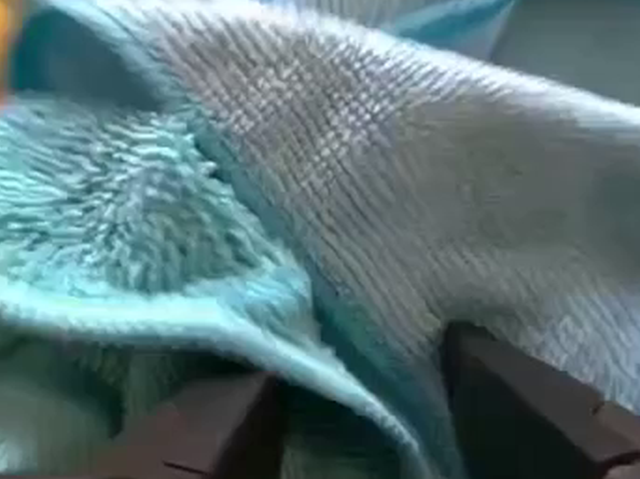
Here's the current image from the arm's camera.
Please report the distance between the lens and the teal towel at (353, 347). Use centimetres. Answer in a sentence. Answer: The range from the camera to the teal towel at (353, 347) is 9.8 centimetres.
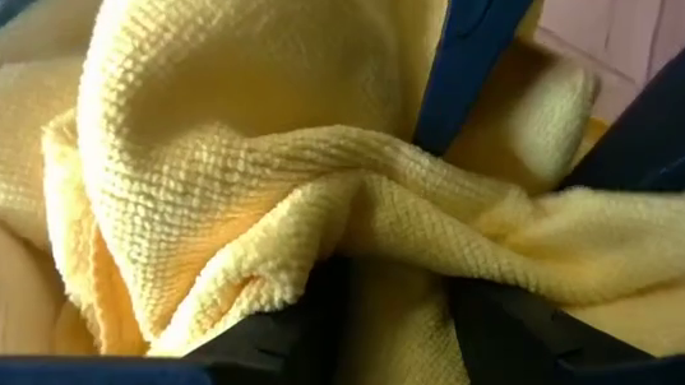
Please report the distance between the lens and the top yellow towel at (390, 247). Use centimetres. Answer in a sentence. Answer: The range from the camera to the top yellow towel at (390, 247) is 8.7 centimetres.
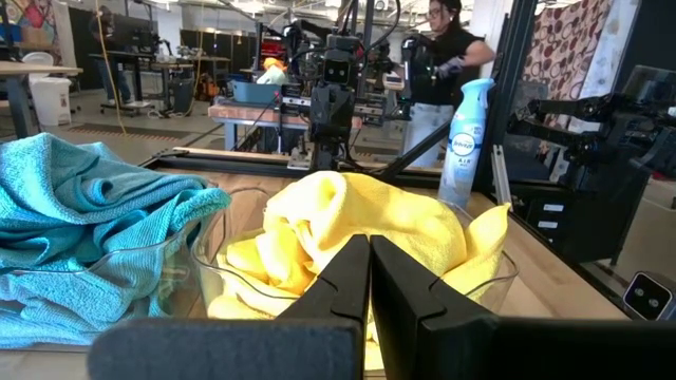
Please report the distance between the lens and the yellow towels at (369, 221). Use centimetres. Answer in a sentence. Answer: The range from the camera to the yellow towels at (369, 221) is 27.8 centimetres.
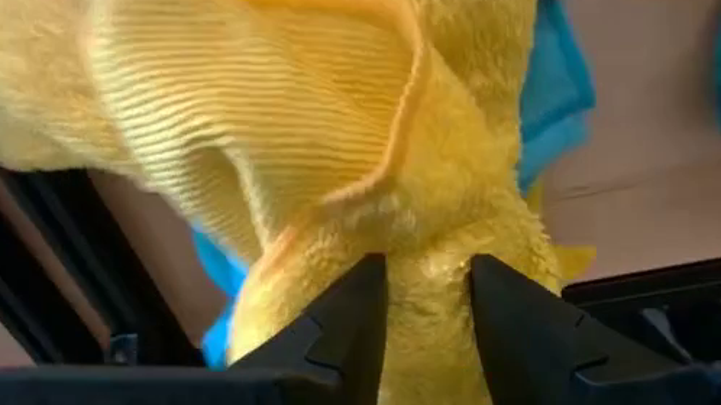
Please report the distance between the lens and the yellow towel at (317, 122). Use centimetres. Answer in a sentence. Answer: The range from the camera to the yellow towel at (317, 122) is 10.0 centimetres.
